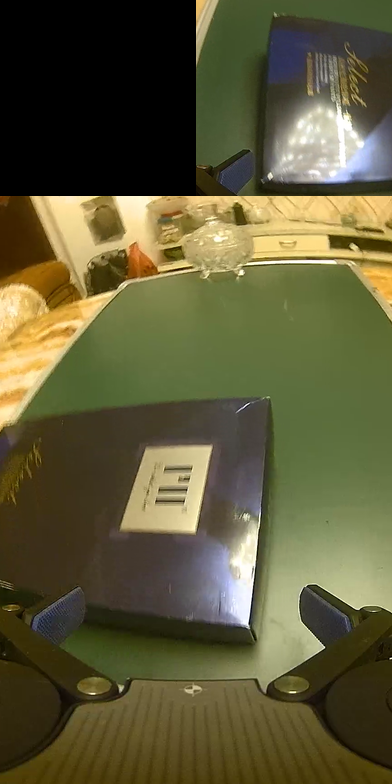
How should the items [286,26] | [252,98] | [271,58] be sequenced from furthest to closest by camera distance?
[252,98]
[286,26]
[271,58]

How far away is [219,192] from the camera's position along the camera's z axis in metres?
0.08

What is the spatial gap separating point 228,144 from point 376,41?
18.8 cm

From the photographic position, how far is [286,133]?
177 mm

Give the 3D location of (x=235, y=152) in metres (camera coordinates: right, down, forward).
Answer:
(-0.057, 0.052, 0.222)

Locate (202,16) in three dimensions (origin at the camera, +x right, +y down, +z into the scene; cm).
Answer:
(-12.8, -10.8, 29.7)

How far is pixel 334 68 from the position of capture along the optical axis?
214 mm

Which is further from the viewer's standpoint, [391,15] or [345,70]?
[391,15]

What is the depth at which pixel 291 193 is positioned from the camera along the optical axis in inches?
8.17

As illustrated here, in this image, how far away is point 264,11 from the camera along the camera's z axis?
1.058 ft

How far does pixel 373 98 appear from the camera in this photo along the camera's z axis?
20.4 cm

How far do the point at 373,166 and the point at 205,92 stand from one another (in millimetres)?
183

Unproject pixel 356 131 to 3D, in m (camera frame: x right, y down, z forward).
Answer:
(0.050, 0.027, 0.186)

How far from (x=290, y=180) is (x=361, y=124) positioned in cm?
7.5

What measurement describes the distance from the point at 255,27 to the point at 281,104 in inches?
6.22

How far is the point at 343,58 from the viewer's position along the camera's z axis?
0.22m

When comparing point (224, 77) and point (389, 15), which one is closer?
point (224, 77)

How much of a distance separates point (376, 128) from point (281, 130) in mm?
79

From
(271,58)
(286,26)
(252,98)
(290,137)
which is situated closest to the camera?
(290,137)

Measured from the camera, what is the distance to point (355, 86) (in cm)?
20.8

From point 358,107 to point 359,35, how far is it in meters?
0.09

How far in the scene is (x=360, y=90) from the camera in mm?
206
